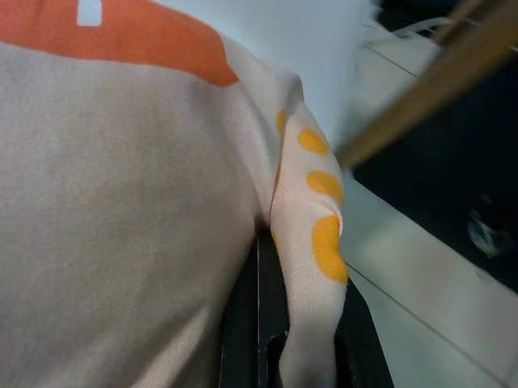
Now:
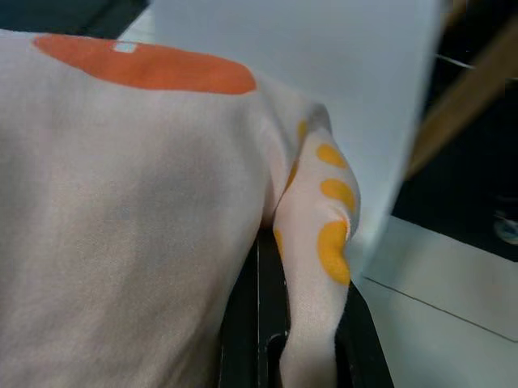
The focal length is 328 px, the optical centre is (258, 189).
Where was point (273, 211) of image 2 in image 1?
moved
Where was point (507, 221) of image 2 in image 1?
[479, 224]
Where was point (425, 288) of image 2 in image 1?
[376, 267]
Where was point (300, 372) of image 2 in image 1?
moved
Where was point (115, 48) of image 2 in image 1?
moved
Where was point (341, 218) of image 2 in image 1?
moved
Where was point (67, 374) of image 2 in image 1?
out of view
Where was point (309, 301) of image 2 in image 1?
moved
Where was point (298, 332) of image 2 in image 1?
moved
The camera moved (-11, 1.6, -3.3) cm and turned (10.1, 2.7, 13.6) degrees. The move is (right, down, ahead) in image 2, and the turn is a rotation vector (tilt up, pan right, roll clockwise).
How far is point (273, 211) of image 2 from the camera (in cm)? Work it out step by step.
Same point in image 1: it moved, so can't triangulate
Depth ≈ 8.6 cm
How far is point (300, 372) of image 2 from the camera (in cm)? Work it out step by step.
Same point in image 1: it moved, so can't triangulate
Depth ≈ 5.9 cm
